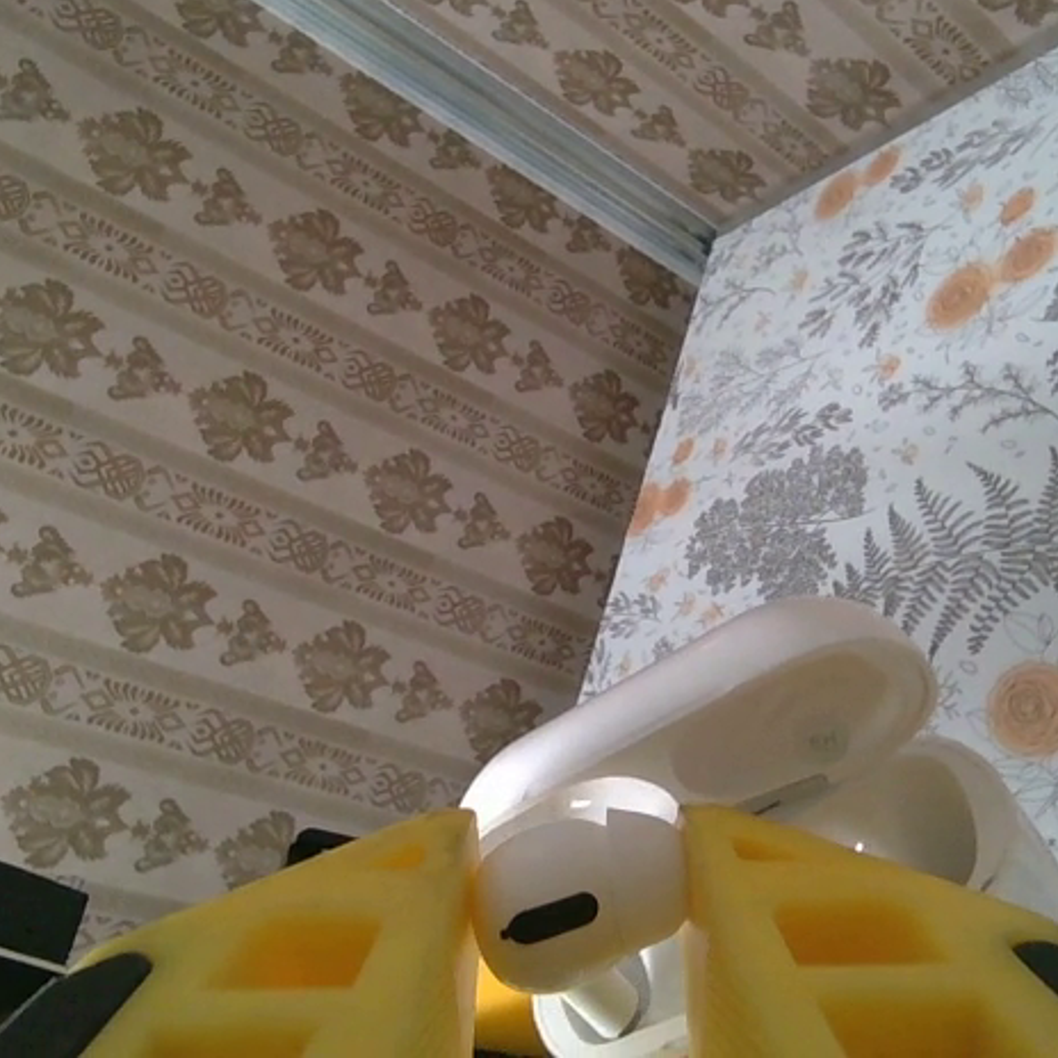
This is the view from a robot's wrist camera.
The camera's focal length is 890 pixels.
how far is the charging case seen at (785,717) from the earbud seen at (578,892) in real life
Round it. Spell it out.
One inch
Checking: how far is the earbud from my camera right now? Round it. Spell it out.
Three inches
